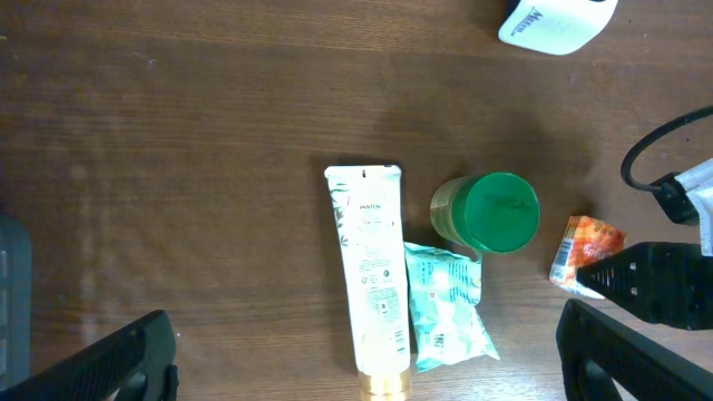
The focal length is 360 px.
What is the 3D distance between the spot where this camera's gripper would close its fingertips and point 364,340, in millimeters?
240

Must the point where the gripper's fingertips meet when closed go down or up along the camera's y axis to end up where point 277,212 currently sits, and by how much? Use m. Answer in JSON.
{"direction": "up", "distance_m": 0.023}

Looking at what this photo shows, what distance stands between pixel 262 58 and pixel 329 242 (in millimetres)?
191

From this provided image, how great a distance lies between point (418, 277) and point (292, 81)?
22.5 cm

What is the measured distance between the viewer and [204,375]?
33.8 centimetres

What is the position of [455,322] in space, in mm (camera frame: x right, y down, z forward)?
(90, 112, 333)

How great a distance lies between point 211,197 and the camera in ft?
1.123

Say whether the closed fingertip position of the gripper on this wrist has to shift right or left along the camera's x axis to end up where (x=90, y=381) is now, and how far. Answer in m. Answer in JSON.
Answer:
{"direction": "left", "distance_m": 0.049}

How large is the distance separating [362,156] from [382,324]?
6.33 inches

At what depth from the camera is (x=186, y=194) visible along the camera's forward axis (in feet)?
1.114

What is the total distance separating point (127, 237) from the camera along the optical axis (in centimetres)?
33.2

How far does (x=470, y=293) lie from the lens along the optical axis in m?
0.325

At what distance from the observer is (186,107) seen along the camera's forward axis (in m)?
0.341

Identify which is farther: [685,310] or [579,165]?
[579,165]

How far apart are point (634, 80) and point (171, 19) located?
49.7cm

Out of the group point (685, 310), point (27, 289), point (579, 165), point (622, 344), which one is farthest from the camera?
point (579, 165)

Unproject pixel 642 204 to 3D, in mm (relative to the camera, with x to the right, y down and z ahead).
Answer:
(322, 4, 404)

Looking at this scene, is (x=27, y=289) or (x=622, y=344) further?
(x=27, y=289)

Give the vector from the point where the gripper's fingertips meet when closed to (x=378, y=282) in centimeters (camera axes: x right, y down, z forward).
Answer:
(2.0, 4.0, 23.3)

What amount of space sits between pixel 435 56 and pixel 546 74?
0.417ft

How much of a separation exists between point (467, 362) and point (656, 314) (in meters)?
0.171

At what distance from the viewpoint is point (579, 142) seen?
395mm

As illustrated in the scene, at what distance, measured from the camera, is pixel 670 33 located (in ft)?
1.353

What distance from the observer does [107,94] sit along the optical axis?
1.089ft

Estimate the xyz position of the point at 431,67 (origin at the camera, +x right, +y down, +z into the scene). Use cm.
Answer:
(7.7, -13.9, 37.4)

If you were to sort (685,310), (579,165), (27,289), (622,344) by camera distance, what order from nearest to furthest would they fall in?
(622,344), (685,310), (27,289), (579,165)

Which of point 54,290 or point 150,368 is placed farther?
point 54,290
